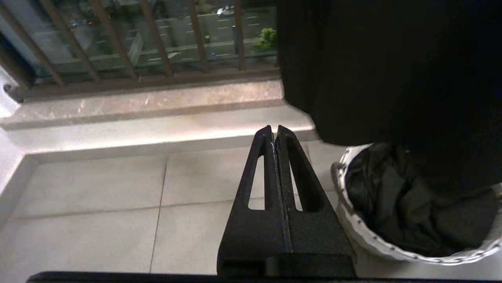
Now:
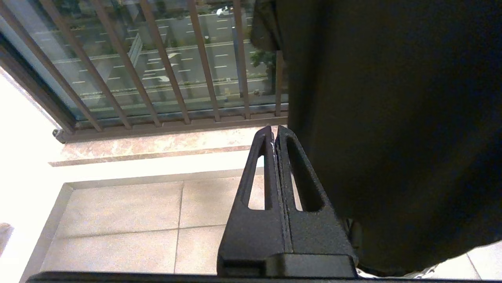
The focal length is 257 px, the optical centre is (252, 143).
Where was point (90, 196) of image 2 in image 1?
[57, 171]
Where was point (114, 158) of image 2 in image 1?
[81, 119]
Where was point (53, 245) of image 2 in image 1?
[8, 228]
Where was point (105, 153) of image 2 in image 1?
[70, 113]
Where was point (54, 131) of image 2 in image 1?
[6, 86]
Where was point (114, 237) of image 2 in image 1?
[82, 217]
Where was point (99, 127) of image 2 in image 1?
[63, 82]
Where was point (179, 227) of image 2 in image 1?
[160, 205]
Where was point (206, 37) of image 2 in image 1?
out of view
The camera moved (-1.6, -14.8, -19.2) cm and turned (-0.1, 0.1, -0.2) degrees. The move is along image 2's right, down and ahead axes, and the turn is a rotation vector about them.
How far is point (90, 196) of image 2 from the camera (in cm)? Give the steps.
Match in image 1: (57, 171)
Lens distortion: small
With the camera's turn undone = (57, 171) rotated by (0.1, -0.1, 0.2) degrees = (56, 170)
Parallax in x = 56 − 90 = -34 px
Pixels from centre = 56 − 252 = -196 px
Depth = (focal length × move right − pixels from centre × move ahead) ÷ parallax = (257 × (-1.6) − (-196) × (-19.2)) ÷ (-34) = (-411.2 − 3763.2) ÷ (-34) = -4174.4 ÷ (-34) = 122.8 cm
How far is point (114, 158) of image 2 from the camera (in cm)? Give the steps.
Match in image 1: (81, 119)
Lens distortion: small
With the camera's turn undone = (81, 119) rotated by (0.1, -0.1, 0.2) degrees = (80, 118)
Parallax in y = 118 − 158 = -40 px
Pixels from centre = 118 − 143 = -25 px
Depth = (focal length × move down − pixels from centre × move ahead) ÷ parallax = (257 × (-14.8) − (-25) × (-19.2)) ÷ (-40) = (-3803.6 − 480) ÷ (-40) = -4283.6 ÷ (-40) = 107.1 cm
